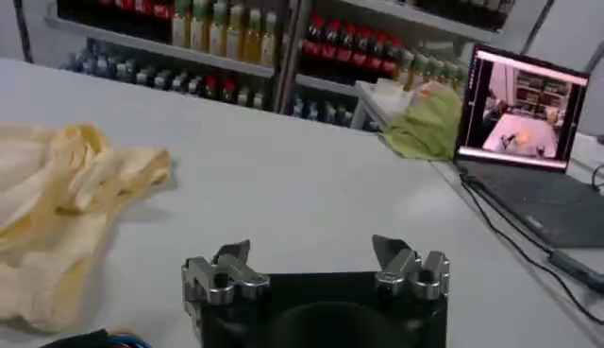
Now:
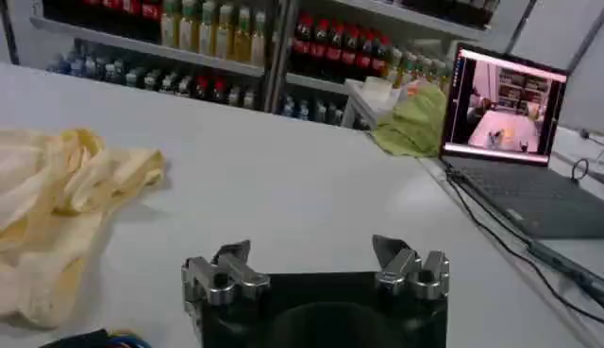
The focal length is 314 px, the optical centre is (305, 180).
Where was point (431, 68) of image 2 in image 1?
[443, 71]
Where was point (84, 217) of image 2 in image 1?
[89, 216]
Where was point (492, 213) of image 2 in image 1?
[509, 220]
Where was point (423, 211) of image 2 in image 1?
[438, 216]
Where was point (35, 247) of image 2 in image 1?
[37, 247]
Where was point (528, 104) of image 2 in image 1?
[547, 108]
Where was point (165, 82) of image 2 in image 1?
[175, 82]
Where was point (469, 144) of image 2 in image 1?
[484, 148]
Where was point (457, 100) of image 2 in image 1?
[473, 103]
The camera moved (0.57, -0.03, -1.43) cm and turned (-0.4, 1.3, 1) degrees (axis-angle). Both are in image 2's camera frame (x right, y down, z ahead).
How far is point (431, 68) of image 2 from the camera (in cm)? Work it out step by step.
Match in image 1: (443, 71)
Lens distortion: small
Corrected for the turn = (443, 71) rotated by (0.4, -1.3, -1) degrees = (433, 67)
Parallax in x = 433 - 431 = 2 px, too small to triangulate
Estimated depth ~ 144.3 cm
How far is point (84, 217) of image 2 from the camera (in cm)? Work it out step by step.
Match in image 1: (89, 216)
Lens distortion: small
Corrected for the turn = (89, 216) rotated by (0.4, -1.3, -1) degrees = (79, 218)
Parallax in x = 79 - 84 = -5 px, too small to triangulate
Estimated depth ~ 30.5 cm
